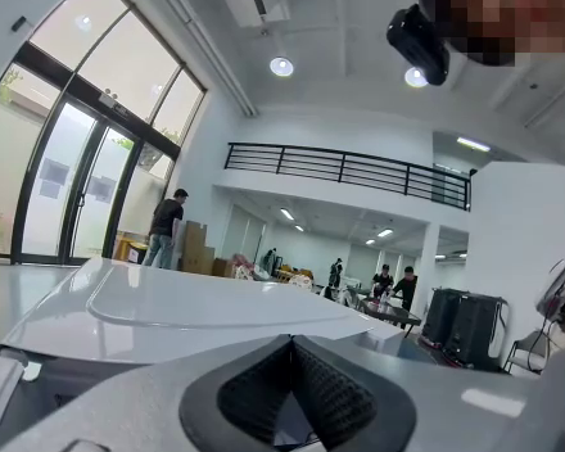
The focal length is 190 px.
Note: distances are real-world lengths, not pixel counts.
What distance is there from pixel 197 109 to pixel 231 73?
113.0cm

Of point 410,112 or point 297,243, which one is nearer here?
point 410,112

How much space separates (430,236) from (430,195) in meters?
0.918

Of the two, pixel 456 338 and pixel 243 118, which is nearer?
pixel 456 338

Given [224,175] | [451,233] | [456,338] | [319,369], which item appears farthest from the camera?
[224,175]

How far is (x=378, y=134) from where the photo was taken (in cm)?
400.1

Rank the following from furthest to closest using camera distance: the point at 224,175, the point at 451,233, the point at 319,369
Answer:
the point at 224,175 → the point at 451,233 → the point at 319,369

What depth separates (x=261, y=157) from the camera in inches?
183.53

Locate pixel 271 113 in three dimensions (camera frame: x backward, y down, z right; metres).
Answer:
(-4.845, -2.987, -0.309)

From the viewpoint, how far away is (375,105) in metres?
3.991

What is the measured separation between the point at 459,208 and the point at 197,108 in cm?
622.1

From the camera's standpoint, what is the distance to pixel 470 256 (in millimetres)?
2902

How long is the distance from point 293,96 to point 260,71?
1.125 metres

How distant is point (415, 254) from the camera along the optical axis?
485.4 centimetres

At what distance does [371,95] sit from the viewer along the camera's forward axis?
13.192ft

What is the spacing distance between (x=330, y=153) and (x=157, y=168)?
3.670 m

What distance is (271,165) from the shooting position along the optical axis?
14.941 feet

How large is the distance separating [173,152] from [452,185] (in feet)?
19.924

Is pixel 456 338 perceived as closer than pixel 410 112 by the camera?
Yes

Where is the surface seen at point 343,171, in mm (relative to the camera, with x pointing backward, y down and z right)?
(-4074, -1208, 1315)

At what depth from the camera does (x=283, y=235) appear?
20.128 feet

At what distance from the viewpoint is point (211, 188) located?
4590 mm

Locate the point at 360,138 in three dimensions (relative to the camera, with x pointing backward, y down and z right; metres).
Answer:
(-4.095, -2.043, 1.745)
